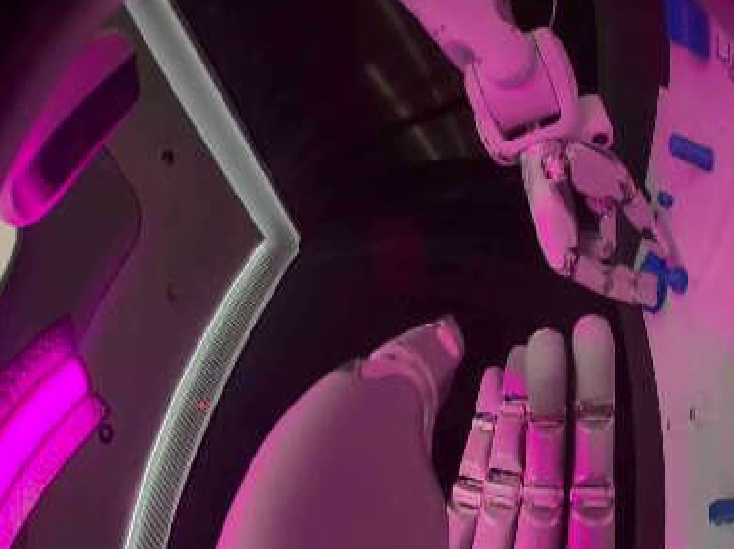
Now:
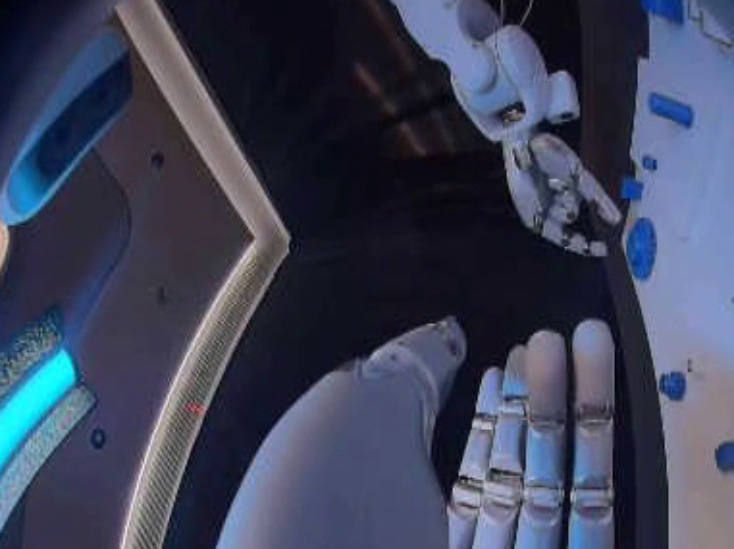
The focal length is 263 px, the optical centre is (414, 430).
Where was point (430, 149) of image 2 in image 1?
[441, 154]
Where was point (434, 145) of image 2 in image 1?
[446, 150]
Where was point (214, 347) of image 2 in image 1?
[222, 347]
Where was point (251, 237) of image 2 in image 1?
[261, 237]
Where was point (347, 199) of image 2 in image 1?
[357, 202]
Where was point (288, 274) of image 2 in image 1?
[296, 275]
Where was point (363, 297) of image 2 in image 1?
[371, 303]
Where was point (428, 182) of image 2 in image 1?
[439, 187]
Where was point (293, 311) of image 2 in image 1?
[301, 313]
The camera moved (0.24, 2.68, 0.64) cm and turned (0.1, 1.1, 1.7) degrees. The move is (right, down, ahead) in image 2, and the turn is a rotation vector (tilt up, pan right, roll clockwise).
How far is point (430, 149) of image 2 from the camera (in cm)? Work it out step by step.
In image 1: (441, 154)
Lens distortion: small
Corrected for the turn = (441, 154) rotated by (-0.1, -1.1, -1.7) degrees = (428, 155)
Shift in y = 155 − 149 = 6 px, too small to triangulate
Estimated depth ≈ 102.1 cm
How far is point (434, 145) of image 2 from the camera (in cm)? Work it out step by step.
In image 1: (446, 150)
Lens distortion: too large to triangulate
Estimated depth ≈ 100.4 cm
